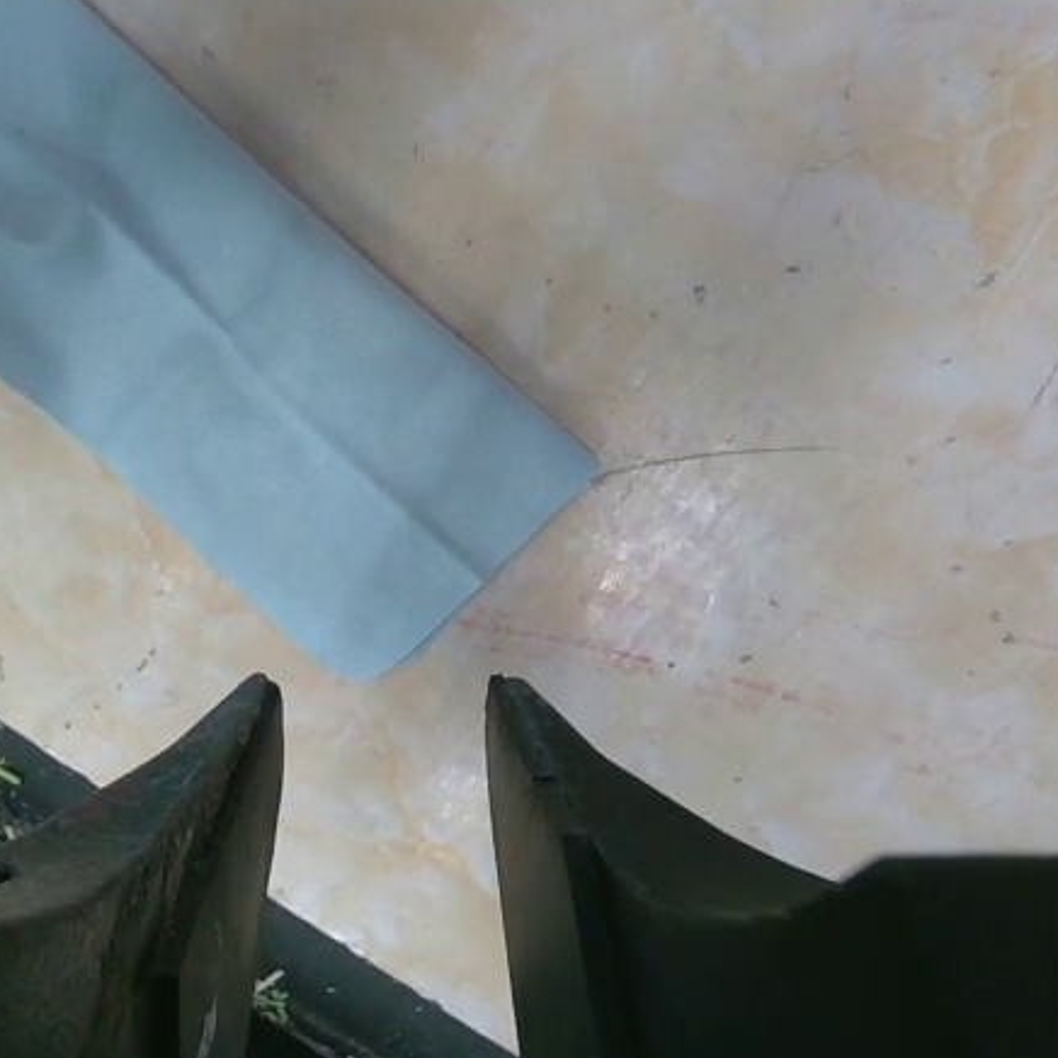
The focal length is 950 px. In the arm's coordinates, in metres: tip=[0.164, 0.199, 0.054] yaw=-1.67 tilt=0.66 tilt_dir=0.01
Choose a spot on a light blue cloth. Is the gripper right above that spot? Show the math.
Light blue cloth: at (49, 200)
Where the gripper would land: (410, 611)
Gap right in the image ≈ -0.069 m
Gap up in the image ≈ 0.079 m
Image right, in the arm's axes = (cos(yaw), sin(yaw)) = (cos(-1.67), sin(-1.67)) = (-0.099, -0.995)
Image up, in the arm's axes = (-sin(yaw), cos(yaw)) = (0.995, -0.099)
Move = gap right × image right + gap up × image up = -0.069 × (-0.099, -0.995) + 0.079 × (0.995, -0.099) = (0.085, 0.061) m
Target = tip + move = (0.164, 0.199) + (0.085, 0.061) = (0.249, 0.260) m
Length of the move = √(0.085² + 0.061²) = 0.105 m
Lined up (within 0.02 m)? 0.105 ≥ 0.02, so no
